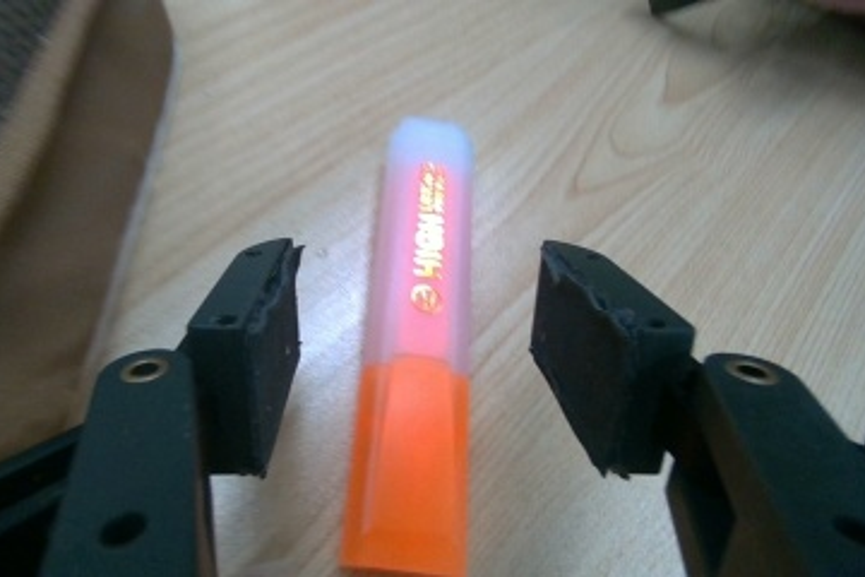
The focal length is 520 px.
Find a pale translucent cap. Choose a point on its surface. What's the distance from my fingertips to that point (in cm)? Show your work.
Where the fingertips would meet: pixel (407, 266), depth ≈ 10.8 cm
Pale translucent cap: pixel (421, 349), depth ≈ 11.8 cm
Forward = object depth - fingertip depth = 11.8 - 10.8 = 1.0 cm
Right of the fingertips ≈ 0.4 cm
Down from the fingertips ≈ 1.8 cm
Straight-line distance = √(forward² + right² + down²) = √(1.0² + 0.4² + 1.8²) = 2.1 cm
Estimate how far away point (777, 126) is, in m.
0.203
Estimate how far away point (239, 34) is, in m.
0.185
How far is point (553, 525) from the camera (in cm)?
11.5
